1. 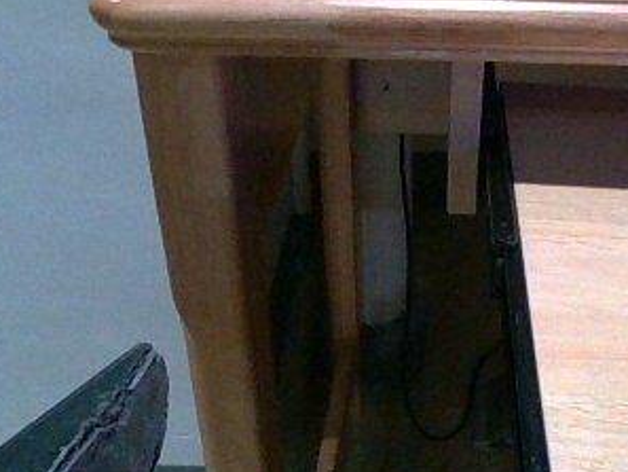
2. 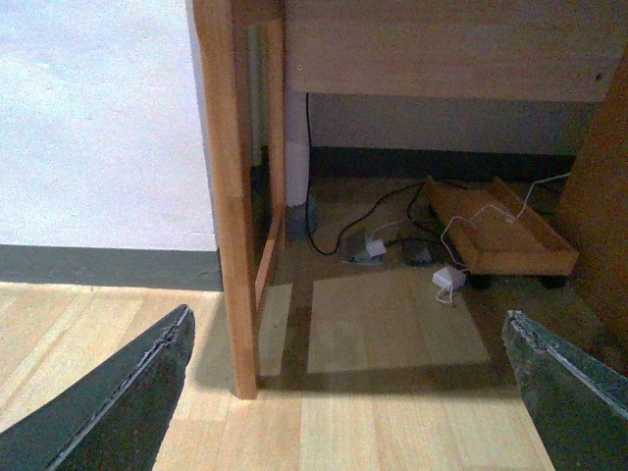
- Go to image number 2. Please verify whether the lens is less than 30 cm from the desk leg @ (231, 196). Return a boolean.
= false
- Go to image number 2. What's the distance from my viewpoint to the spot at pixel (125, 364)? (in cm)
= 7.6
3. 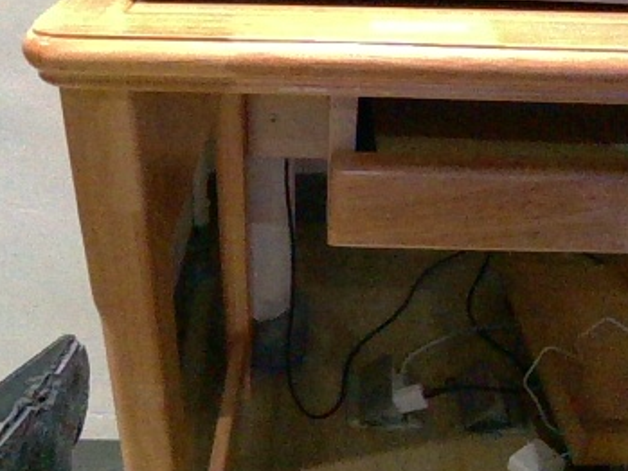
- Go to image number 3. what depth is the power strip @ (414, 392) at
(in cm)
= 112.3
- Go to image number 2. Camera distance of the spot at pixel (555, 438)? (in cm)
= 8.3
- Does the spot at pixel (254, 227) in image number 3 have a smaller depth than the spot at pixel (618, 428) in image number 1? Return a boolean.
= false
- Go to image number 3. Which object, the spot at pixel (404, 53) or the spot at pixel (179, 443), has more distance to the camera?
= spot at pixel (179, 443)
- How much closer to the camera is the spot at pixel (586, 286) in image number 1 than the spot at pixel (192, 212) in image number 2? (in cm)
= 57.6
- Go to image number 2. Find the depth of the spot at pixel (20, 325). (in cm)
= 79.4
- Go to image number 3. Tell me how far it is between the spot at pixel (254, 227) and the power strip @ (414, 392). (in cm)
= 36.5
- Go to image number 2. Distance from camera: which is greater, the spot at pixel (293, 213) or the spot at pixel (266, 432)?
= spot at pixel (293, 213)
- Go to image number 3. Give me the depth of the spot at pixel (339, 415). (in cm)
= 109.1
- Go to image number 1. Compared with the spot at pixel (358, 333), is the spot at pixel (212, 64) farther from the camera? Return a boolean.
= false
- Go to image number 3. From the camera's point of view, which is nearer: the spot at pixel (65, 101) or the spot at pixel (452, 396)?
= spot at pixel (65, 101)
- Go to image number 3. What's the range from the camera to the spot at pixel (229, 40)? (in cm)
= 32.5
